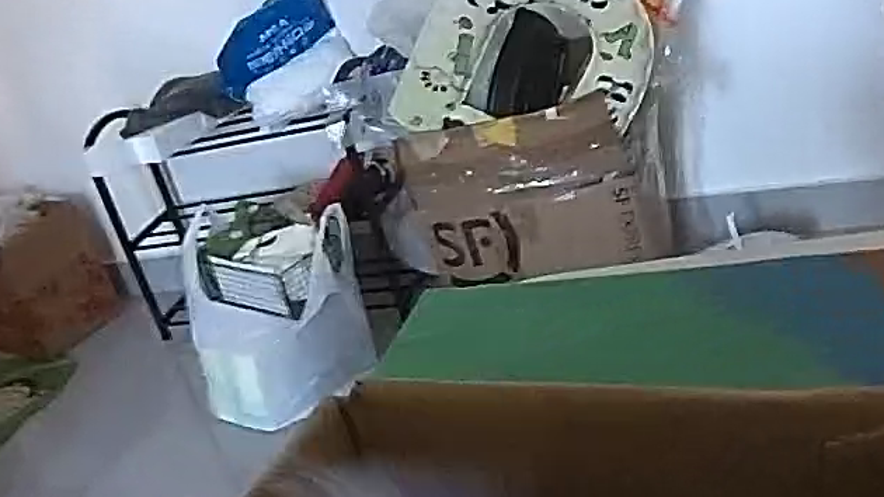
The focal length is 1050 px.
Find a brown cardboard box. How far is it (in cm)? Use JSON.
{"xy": [41, 285], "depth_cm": 238.0}
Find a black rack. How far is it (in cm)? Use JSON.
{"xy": [236, 134], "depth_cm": 203.3}
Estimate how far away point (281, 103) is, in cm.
196.5
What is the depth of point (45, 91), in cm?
237.4
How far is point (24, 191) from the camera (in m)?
2.505
